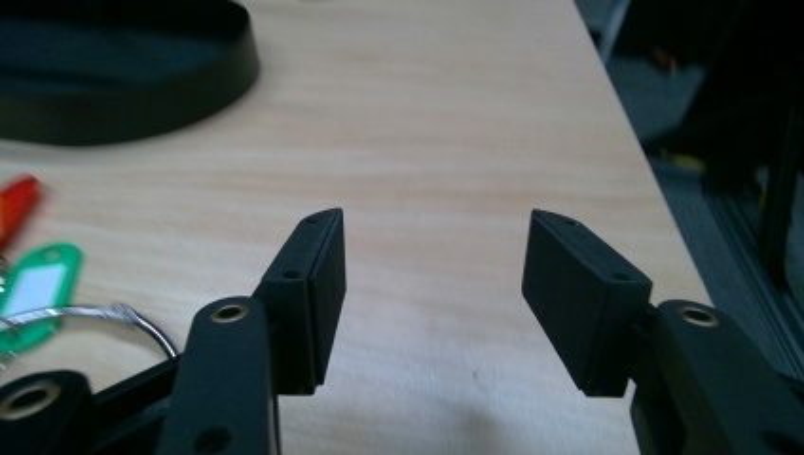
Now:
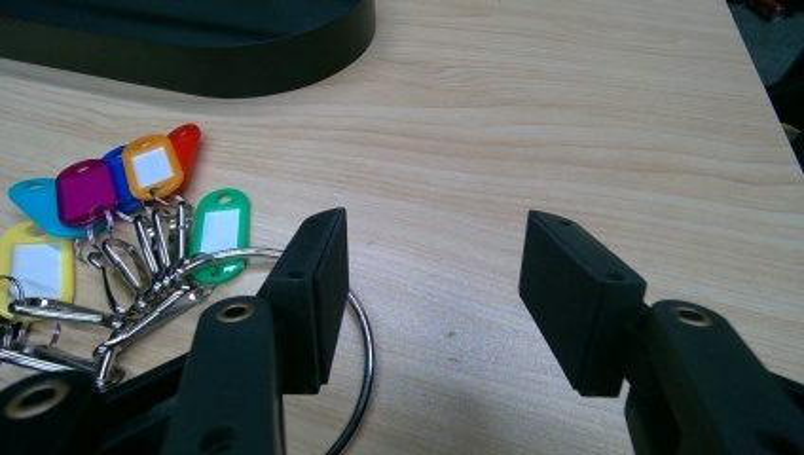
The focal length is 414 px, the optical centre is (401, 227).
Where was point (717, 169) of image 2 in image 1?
[583, 195]
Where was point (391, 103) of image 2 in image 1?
[263, 146]
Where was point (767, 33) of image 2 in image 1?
[664, 83]
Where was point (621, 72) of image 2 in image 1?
[497, 109]
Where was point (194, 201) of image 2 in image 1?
[14, 258]
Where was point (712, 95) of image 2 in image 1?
[580, 127]
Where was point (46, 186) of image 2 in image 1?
out of view
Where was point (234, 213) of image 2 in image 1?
[57, 270]
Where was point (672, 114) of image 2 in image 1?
[543, 146]
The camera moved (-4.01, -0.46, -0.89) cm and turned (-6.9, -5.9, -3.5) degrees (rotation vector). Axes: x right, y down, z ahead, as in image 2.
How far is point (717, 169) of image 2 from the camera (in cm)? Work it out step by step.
Match in image 1: (583, 195)
Lens distortion: small
Corrected for the turn = (583, 195) rotated by (6.9, 5.9, 3.5) degrees = (643, 154)
Parallax in x = 643 - 717 = -74 px
Pixels from centre = 643 - 401 = 242 px
Depth = (focal length × move right - pixels from centre × move ahead) / parallax = (414 × (-4.01) - 242 × (-0.89)) / (-74) = (-1660.14 - (-215.38)) / (-74) = -1444.76 / (-74) = 19.5 cm
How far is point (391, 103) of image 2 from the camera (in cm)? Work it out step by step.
Match in image 1: (263, 146)
Lens distortion: small
Corrected for the turn = (263, 146) rotated by (6.9, 5.9, 3.5) degrees = (312, 89)
Parallax in x = 312 - 391 = -79 px
Pixels from centre = 312 - 401 = -89 px
Depth = (focal length × move right - pixels from centre × move ahead) / parallax = (414 × (-4.01) - (-89) × (-0.89)) / (-79) = (-1660.14 - 79.21) / (-79) = -1739.35 / (-79) = 22.0 cm
